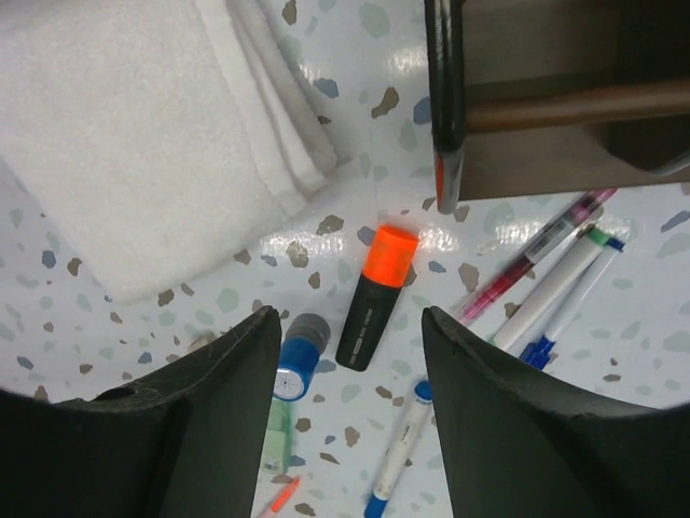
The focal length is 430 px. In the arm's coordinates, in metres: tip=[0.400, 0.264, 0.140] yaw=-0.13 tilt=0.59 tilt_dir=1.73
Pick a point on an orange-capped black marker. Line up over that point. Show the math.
Orange-capped black marker: pixel (386, 267)
Where the gripper would land: (385, 239)
Offset right in the image ≈ 0.001 m
Offset up in the image ≈ -0.017 m
Image right, in the arm's axes = (cos(yaw), sin(yaw)) = (cos(-0.13), sin(-0.13)) = (0.992, -0.130)
Image up, in the arm's axes = (-sin(yaw), cos(yaw)) = (0.130, 0.992)
Move = offset right * image right + offset up * image up = 0.001 * (0.992, -0.130) + (-0.017) * (0.130, 0.992) = (-0.001, -0.017) m
New position = tip + move = (0.400, 0.264) + (-0.001, -0.017) = (0.399, 0.247) m
Distance to move = sqrt((-0.001)^2 + (-0.017)^2) = 0.017 m
Lined up to begin with (within 0.02 m)? 0.017 < 0.02, so yes
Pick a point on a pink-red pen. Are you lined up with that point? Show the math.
Pink-red pen: pixel (562, 227)
Where the gripper would land: (385, 239)
Offset right in the image ≈ 0.100 m
Offset up in the image ≈ 0.009 m
Image right, in the arm's axes = (cos(yaw), sin(yaw)) = (cos(-0.13), sin(-0.13)) = (0.992, -0.130)
Image up, in the arm's axes = (-sin(yaw), cos(yaw)) = (0.130, 0.992)
Move = offset right * image right + offset up * image up = 0.100 * (0.992, -0.130) + 0.009 * (0.130, 0.992) = (0.100, -0.004) m
New position = tip + move = (0.400, 0.264) + (0.100, -0.004) = (0.500, 0.260) m
Distance to move = sqrt(0.100^2 + (-0.004)^2) = 0.100 m
Lined up (within 0.02 m)? 0.100 >= 0.02, so no
